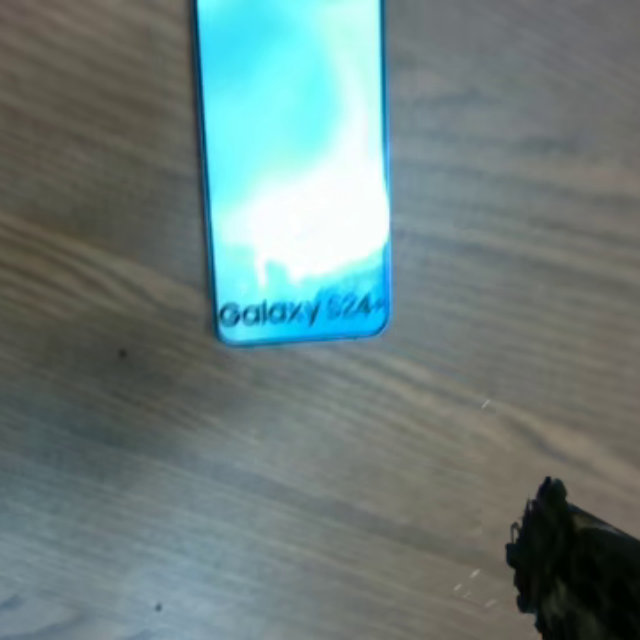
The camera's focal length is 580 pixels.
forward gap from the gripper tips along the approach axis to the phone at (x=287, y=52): 0.178 metres.
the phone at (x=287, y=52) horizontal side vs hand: Right.
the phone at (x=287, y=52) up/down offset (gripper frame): Up: 0.067 metres.
